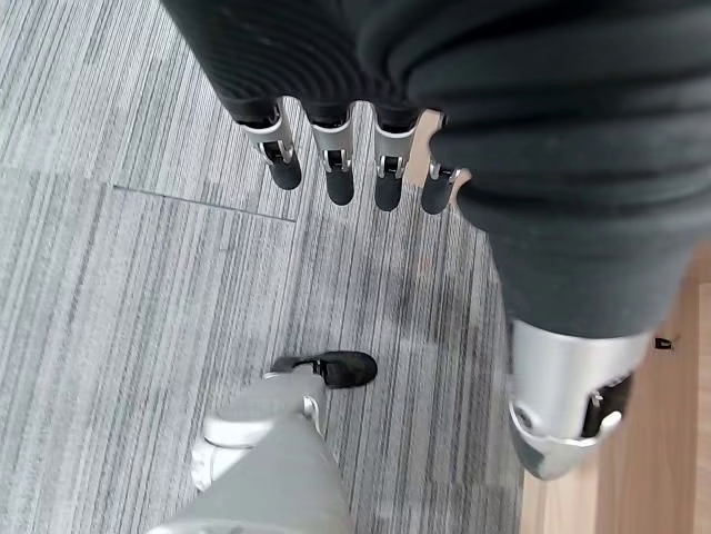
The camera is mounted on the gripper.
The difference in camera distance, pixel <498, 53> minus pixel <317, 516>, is -10.8 cm.
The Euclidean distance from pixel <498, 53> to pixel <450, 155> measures 2.0 cm.
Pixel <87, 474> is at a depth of 54.4 cm.
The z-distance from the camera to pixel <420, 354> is 65.8 cm.
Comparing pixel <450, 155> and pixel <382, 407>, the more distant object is pixel <382, 407>.
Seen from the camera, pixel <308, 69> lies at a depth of 7.5 cm.
